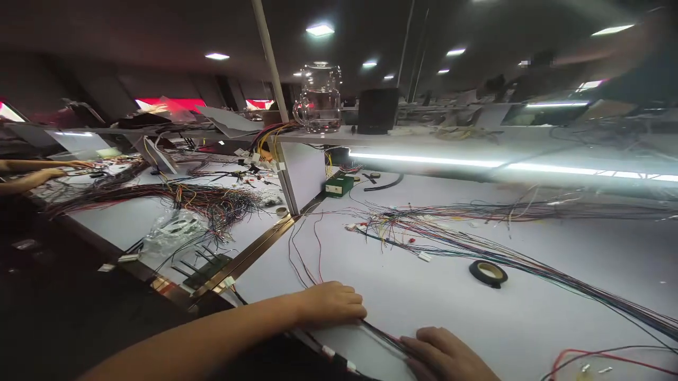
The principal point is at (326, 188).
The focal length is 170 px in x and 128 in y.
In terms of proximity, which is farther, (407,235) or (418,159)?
(407,235)

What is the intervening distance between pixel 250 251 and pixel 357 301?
0.316 meters

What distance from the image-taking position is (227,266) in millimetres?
432

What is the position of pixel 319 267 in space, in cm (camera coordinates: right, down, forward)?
(-1.8, 25.7, 41.0)

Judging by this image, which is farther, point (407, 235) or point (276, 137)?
point (407, 235)

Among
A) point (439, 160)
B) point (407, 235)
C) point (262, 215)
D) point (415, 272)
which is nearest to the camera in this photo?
point (439, 160)

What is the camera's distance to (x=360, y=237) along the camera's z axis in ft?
1.601

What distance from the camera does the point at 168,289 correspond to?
37.7 cm

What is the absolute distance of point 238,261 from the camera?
44.2 centimetres

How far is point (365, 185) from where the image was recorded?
2.631 feet

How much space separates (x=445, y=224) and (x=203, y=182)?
1.139 m

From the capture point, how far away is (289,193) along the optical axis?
1.784ft

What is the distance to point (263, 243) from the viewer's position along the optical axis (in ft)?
1.604

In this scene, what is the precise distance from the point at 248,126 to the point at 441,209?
719mm

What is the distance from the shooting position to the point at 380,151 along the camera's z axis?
0.353 metres

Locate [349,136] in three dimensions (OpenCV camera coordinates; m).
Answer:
(0.051, -0.158, 0.378)

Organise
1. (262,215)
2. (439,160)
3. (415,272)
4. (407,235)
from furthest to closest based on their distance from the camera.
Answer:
(262,215) → (407,235) → (415,272) → (439,160)

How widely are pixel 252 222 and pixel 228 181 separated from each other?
46.4cm

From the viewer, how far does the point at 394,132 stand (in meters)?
0.352

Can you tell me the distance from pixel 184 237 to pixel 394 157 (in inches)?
24.59

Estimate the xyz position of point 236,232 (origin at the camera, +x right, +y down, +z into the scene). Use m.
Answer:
(-0.296, 0.187, 0.545)

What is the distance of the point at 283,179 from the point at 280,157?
9.1 cm

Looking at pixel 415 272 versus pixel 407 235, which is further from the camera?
pixel 407 235
